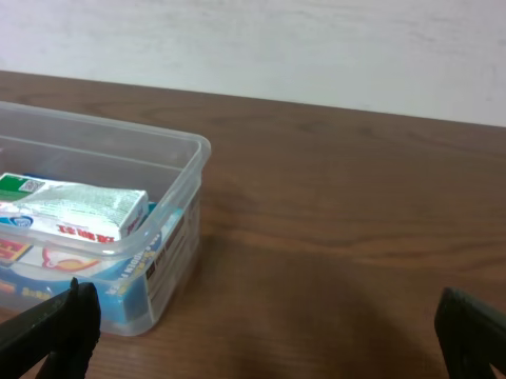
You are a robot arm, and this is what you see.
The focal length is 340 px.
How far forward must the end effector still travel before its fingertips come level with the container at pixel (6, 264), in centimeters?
Roughly 10.8 cm ahead of the tips.
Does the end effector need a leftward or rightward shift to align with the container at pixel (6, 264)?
Going by the photo, left.
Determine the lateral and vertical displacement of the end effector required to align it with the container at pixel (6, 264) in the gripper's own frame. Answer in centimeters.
It's 17.1 cm left and 6.7 cm down.
